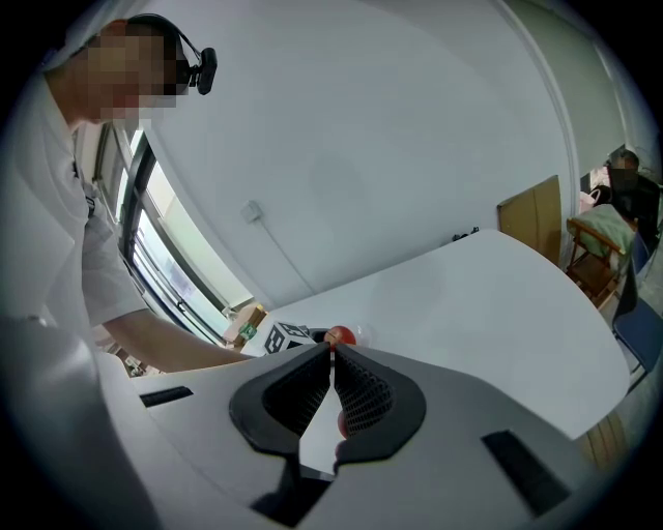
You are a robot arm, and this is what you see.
Give me the depth of pixel [406, 297].
A) 42.4cm B) 91.1cm

A

Between the apple at pixel [342, 334] and pixel [264, 365], which is at greater depth?
A) the apple at pixel [342, 334] B) pixel [264, 365]

A

checking depth order, pixel [347, 312] or pixel [339, 249] nearer the camera?
A) pixel [347, 312] B) pixel [339, 249]

A

Tell me the distance from the camera to pixel [304, 140].
A) 51.1cm B) 81.9cm

A

